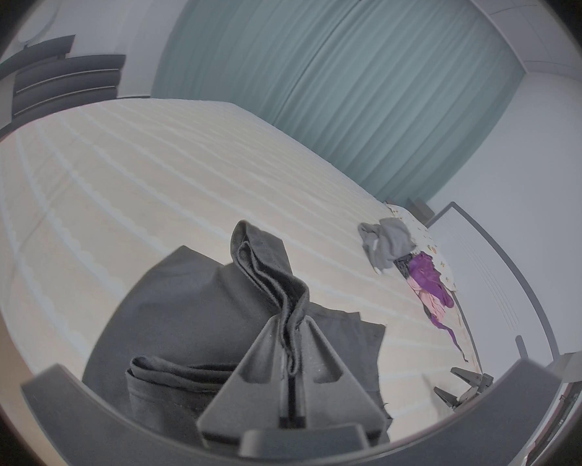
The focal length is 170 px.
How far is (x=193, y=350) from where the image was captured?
12.7 centimetres

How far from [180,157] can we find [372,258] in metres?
0.568

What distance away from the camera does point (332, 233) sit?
0.458 m

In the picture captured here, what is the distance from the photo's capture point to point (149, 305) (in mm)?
131

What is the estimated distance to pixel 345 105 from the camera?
1.149 m

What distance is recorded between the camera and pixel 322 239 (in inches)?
16.15

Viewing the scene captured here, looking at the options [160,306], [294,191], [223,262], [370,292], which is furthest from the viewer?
[294,191]

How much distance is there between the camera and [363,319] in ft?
0.980

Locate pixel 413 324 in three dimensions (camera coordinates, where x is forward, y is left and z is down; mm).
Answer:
(379, -348, 261)

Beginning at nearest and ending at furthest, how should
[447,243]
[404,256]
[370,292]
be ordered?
[370,292], [404,256], [447,243]

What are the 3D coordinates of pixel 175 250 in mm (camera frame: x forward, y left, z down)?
(201, 155, 23)

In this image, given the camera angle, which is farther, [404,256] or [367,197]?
[367,197]

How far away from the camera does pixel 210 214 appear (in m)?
0.275

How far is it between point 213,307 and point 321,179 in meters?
0.711

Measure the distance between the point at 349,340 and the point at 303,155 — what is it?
89.4cm

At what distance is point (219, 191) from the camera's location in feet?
1.067

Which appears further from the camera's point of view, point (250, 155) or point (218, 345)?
point (250, 155)

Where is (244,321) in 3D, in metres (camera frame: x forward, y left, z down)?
(0.172, 0.052, 0.098)

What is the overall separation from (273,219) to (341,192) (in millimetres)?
549

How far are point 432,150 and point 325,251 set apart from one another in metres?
1.643

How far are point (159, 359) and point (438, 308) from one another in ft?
2.521

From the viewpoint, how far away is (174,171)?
0.292 metres

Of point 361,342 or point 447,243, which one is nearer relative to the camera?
point 361,342
